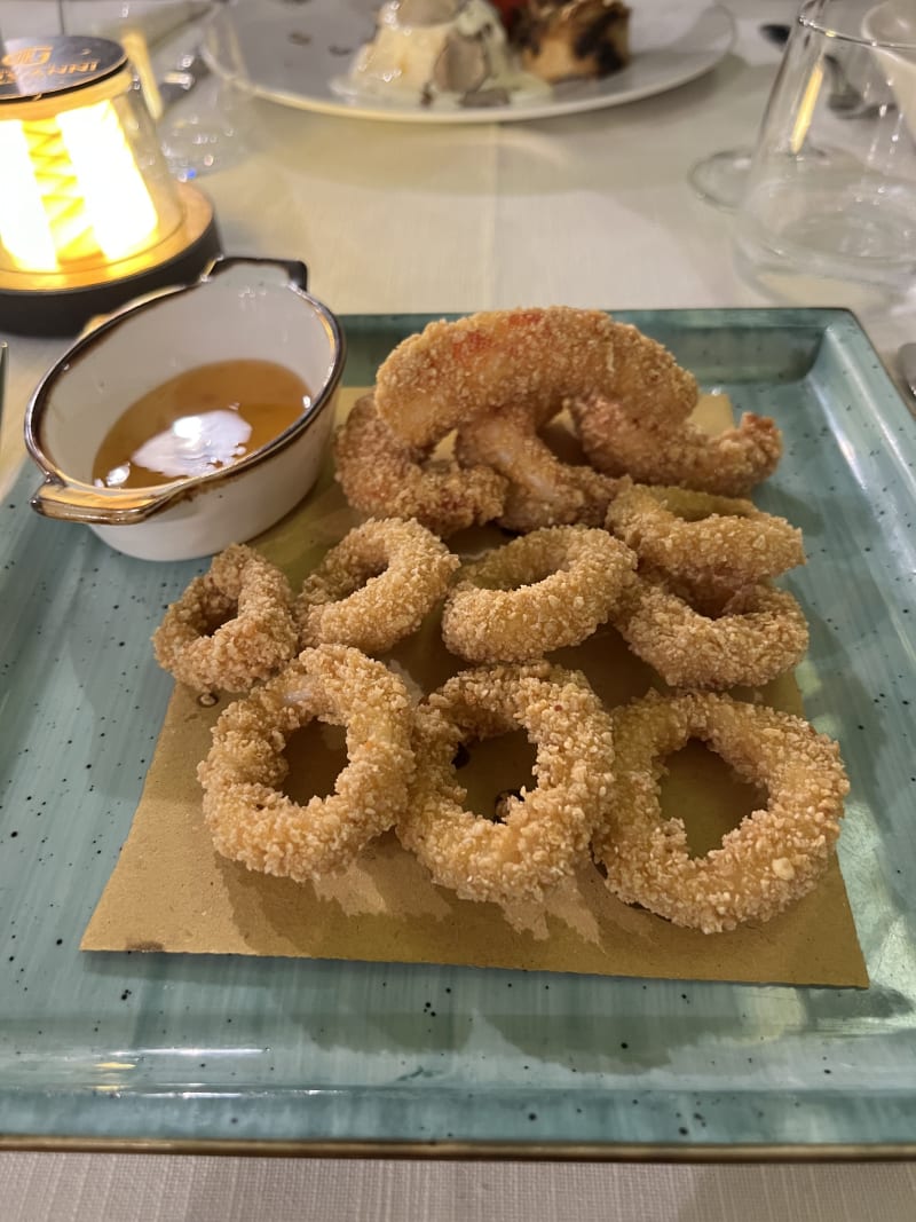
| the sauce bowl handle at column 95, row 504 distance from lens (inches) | 11 |
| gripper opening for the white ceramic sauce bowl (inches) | 3 |
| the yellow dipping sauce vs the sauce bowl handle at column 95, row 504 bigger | yellow dipping sauce |
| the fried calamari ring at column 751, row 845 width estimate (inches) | 2 |
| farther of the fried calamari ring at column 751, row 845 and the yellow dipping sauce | yellow dipping sauce |
